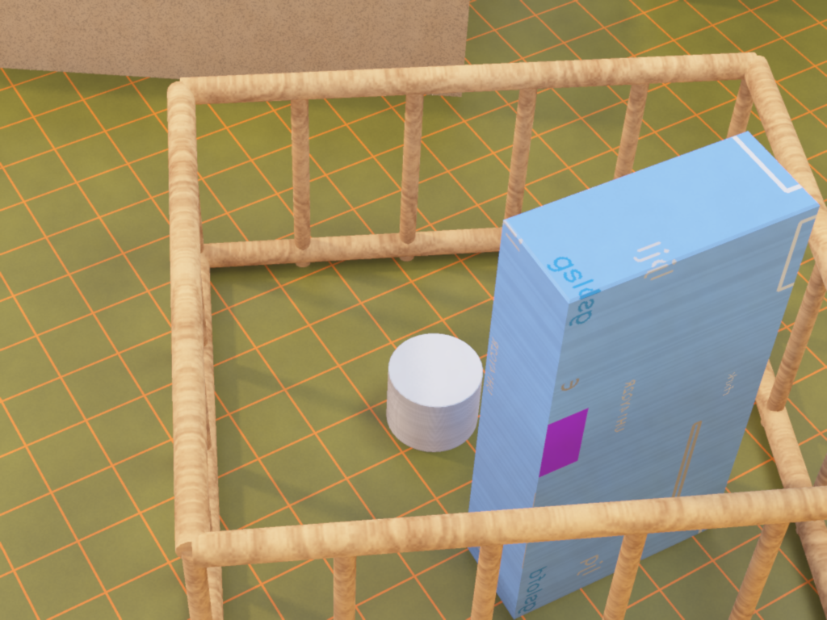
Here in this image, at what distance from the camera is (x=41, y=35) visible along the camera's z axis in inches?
30.95

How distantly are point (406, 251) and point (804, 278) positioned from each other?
18.7cm

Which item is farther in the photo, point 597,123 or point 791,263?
point 597,123

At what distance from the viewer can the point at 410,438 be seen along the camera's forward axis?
65.0 cm

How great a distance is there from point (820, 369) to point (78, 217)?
35.0cm

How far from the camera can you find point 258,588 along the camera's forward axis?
0.61 m

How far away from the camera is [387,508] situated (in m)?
0.63

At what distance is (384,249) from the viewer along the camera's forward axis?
716mm

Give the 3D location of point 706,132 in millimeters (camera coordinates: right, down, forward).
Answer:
(149, -90, 792)

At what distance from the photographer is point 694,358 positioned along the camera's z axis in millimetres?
525

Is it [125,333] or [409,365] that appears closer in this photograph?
[409,365]

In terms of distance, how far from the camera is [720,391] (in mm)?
552

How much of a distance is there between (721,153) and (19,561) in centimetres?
31.4

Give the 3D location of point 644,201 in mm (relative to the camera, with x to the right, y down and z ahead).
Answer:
(73, -34, 491)

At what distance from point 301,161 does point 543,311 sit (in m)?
0.22

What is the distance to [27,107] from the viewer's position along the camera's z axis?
78.4 centimetres

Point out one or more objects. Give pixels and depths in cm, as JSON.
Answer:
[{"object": "cylinder", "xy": [434, 392], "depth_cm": 63.5}]
